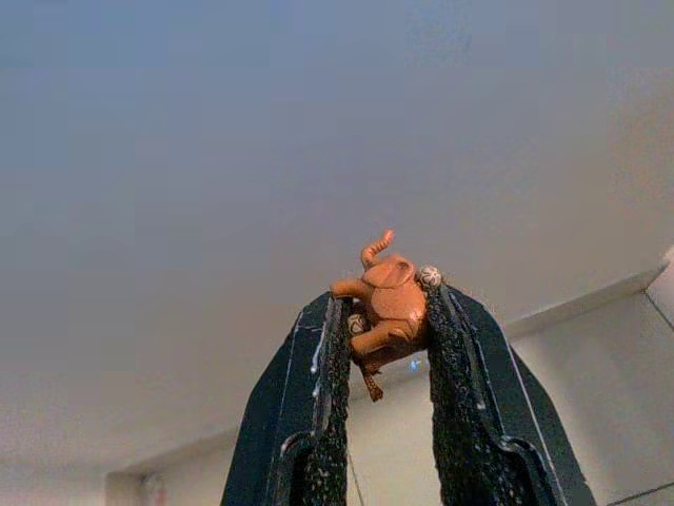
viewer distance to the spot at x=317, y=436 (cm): 6.7
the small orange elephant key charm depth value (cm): 10.1
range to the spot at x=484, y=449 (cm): 6.9
